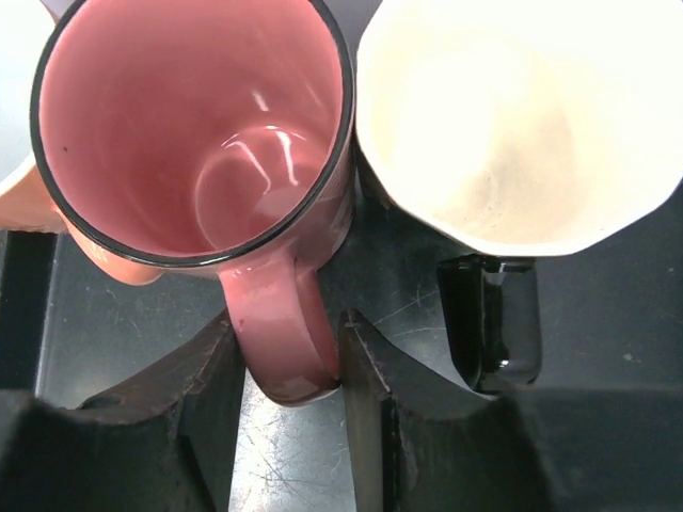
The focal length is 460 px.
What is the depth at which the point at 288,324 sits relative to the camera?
11.9 cm

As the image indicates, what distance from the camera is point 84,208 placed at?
114mm

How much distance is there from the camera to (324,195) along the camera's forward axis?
0.355 ft

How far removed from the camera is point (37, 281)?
0.735 ft

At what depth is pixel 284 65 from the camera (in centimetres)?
14.3

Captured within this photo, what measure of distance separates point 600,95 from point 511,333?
2.76 inches

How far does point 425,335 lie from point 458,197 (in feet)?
0.22

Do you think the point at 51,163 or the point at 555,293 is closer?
the point at 51,163

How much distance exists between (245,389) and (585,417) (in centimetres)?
20.4

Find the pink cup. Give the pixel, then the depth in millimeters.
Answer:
[185,128], 160 millimeters

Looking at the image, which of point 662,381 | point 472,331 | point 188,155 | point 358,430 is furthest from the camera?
point 662,381

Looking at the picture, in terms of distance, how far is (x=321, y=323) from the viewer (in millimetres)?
130

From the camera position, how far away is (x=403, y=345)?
22.2cm

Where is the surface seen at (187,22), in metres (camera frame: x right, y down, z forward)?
(-0.045, -0.067, 0.130)

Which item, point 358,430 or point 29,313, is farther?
point 29,313

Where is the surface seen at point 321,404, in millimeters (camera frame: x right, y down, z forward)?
(-10, 71, 219)

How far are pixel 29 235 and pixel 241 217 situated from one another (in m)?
0.12

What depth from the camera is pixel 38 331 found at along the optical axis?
226 mm

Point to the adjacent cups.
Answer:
[537, 117]

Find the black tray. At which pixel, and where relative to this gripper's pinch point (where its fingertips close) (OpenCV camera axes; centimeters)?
(601, 320), offset (13.4, 1.0, 7.1)
